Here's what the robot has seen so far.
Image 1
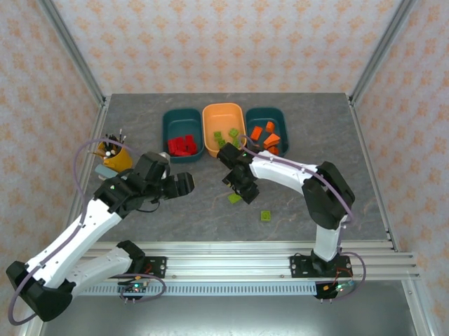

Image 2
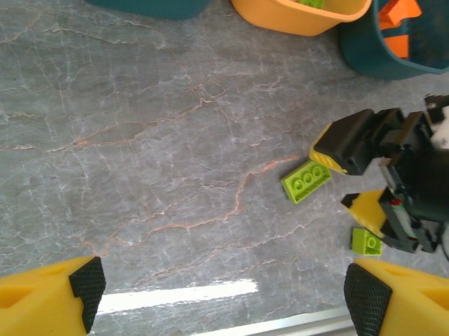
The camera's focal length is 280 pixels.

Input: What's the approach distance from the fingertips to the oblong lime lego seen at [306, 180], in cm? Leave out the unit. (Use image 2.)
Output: 22.4
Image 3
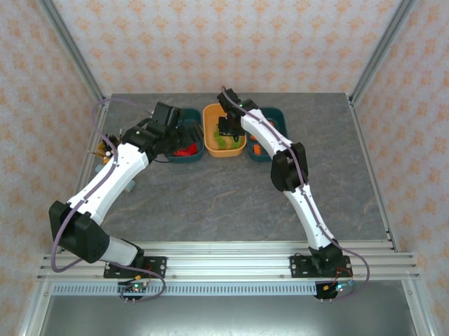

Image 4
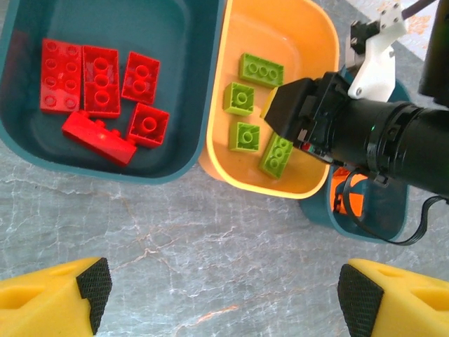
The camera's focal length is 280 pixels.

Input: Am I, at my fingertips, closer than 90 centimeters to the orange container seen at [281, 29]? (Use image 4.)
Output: Yes.
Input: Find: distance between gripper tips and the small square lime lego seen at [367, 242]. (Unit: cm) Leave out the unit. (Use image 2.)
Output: 32.3
